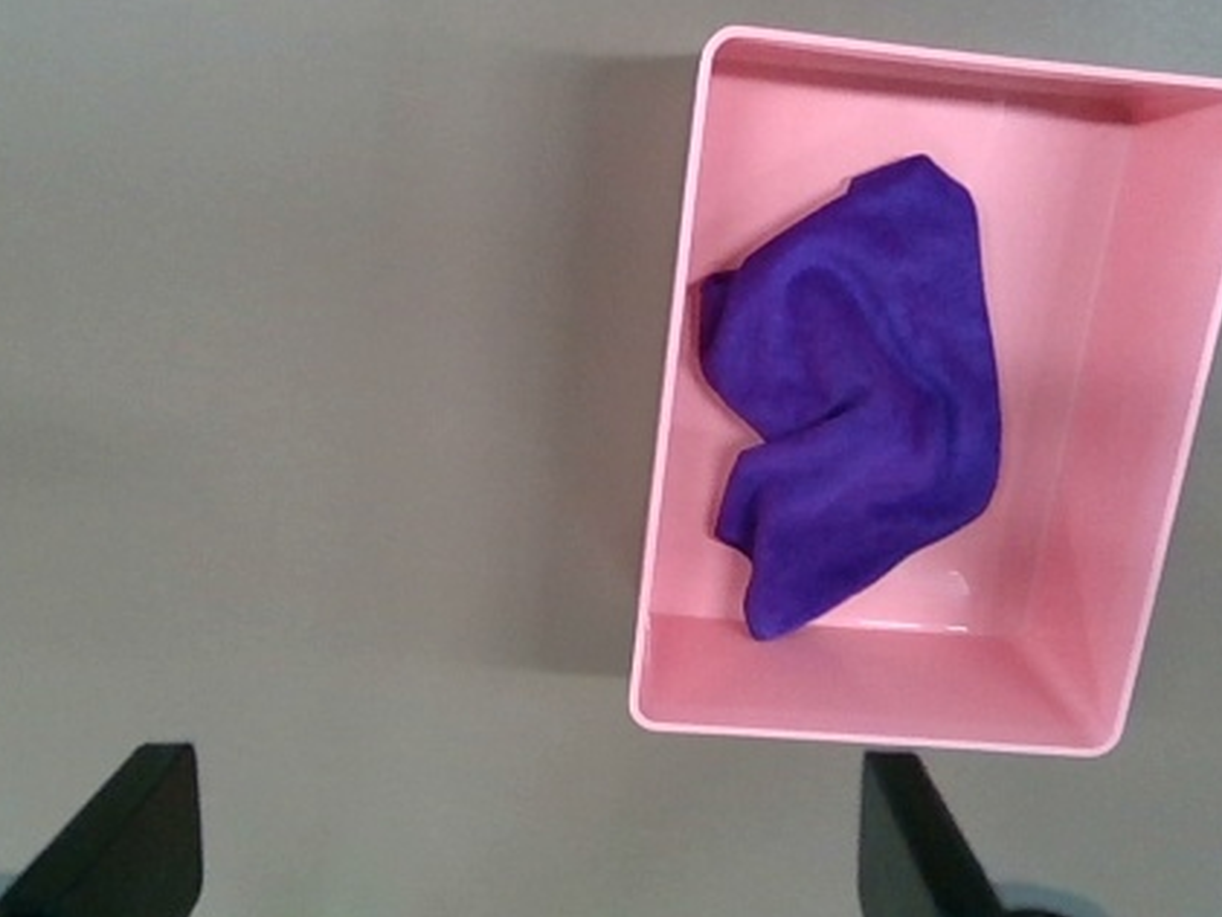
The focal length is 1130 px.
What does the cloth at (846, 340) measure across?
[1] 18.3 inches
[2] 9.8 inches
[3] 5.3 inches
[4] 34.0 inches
[3]
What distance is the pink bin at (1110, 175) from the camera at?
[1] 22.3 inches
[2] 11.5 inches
[1]
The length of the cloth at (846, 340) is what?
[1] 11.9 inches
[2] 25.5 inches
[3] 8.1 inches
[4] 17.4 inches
[3]
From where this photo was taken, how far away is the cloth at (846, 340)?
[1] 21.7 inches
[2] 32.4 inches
[1]
